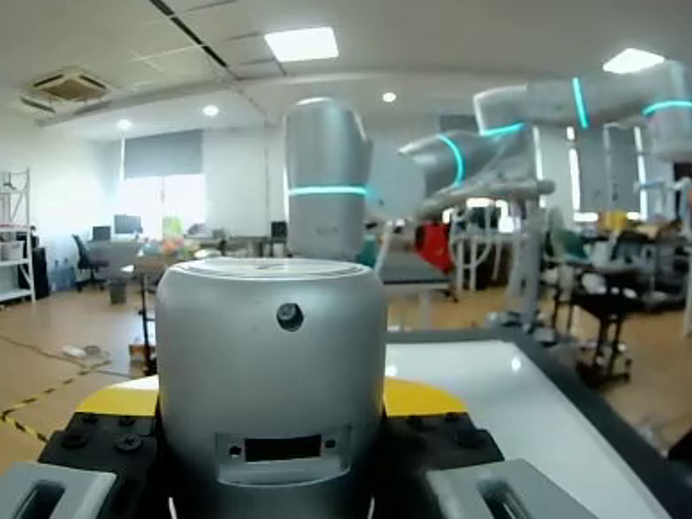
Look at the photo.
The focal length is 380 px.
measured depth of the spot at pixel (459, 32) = 2.86m.
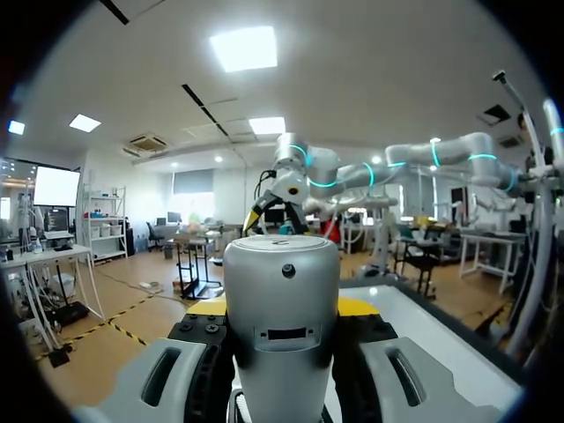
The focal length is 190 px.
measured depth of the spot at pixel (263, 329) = 0.07m.
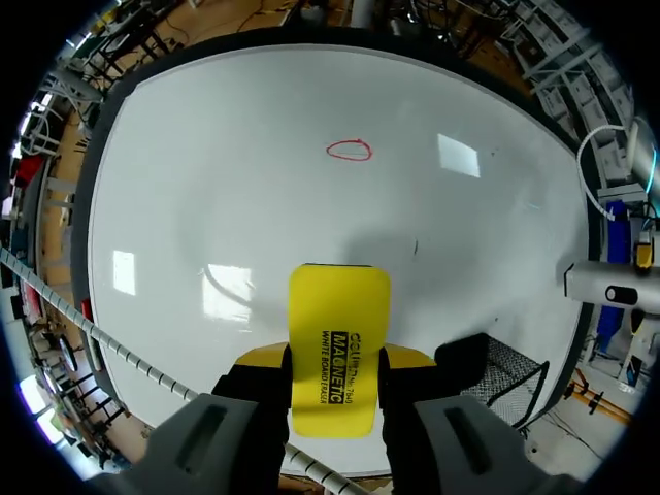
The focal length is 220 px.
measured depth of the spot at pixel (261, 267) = 0.18m.
